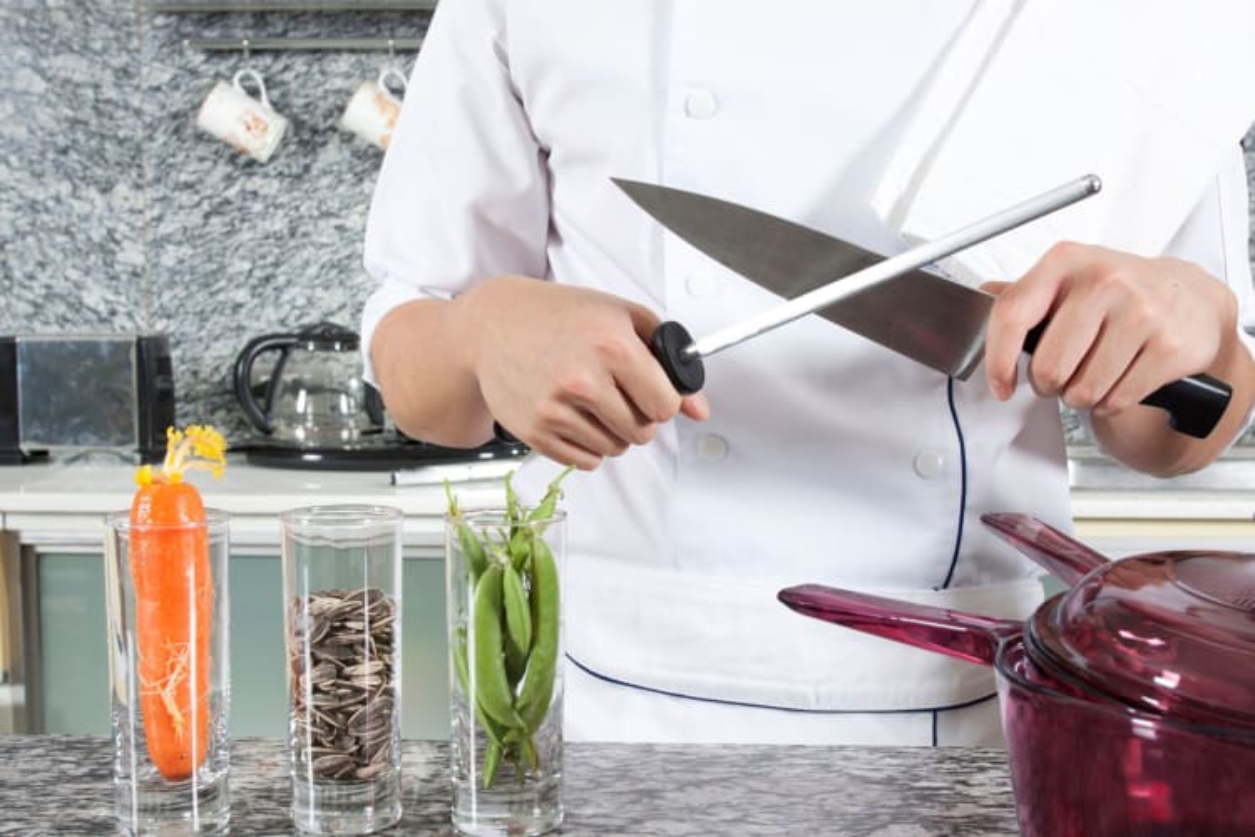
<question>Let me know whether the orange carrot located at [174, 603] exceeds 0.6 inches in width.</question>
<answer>yep</answer>
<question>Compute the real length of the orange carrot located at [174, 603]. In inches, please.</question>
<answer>6.5</answer>
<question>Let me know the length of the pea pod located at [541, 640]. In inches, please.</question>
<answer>3.6</answer>
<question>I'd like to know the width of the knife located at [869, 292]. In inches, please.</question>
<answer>1.7</answer>
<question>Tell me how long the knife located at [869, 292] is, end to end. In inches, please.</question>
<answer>14.4</answer>
